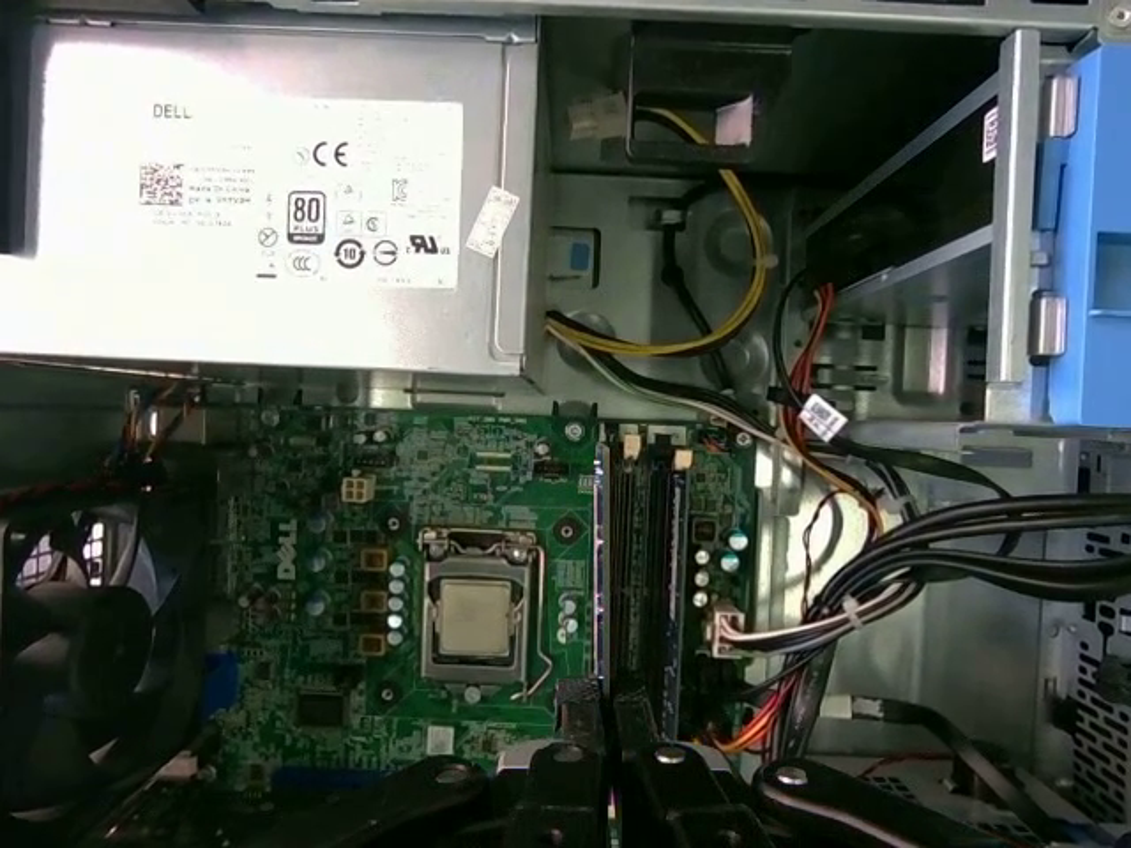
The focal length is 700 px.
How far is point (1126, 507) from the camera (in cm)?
20.1
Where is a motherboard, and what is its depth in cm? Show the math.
Position in the image: (414, 583)
Opposite edges: (228, 599), (702, 618)
Size in the image = √((702 - 228)² + (618 - 599)²) = 474 px
Real size ≈ 20.4 cm
Depth = focal length · real size / size in the image = 700 · 20.4 / 474 = 30.1 cm
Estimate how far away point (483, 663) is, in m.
0.299
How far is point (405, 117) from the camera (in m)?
0.159
